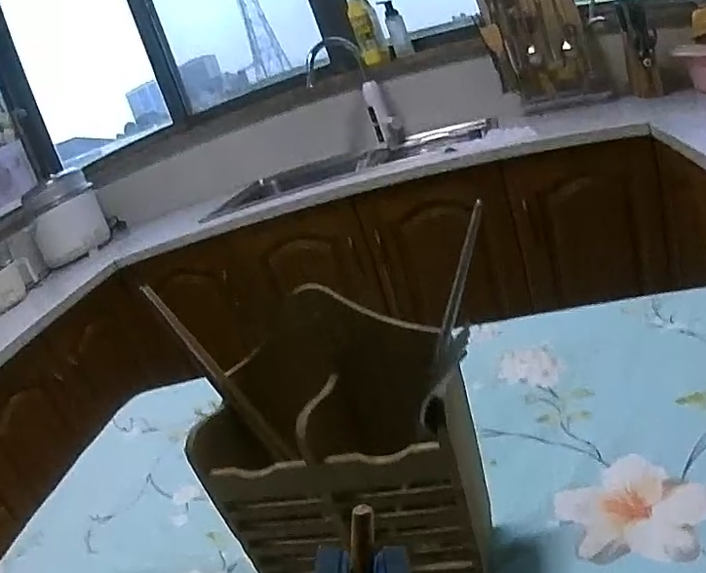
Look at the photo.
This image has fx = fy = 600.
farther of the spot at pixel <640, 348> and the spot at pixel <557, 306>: the spot at pixel <557, 306>
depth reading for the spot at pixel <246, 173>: 2.0 m
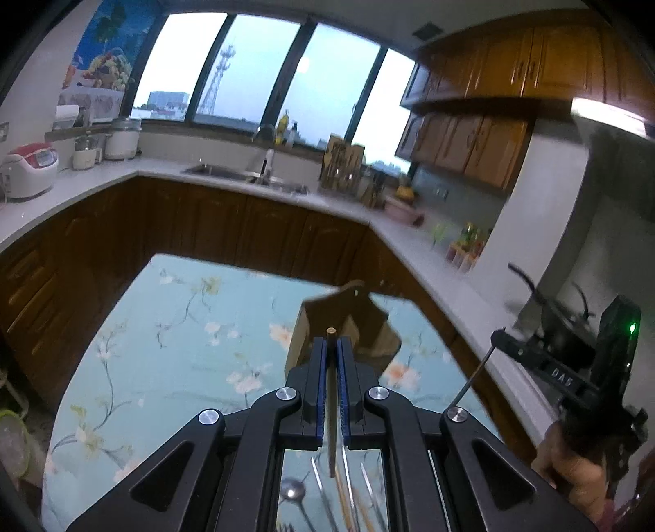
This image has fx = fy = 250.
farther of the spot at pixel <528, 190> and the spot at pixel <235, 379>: the spot at pixel <528, 190>
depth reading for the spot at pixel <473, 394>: 0.5 m
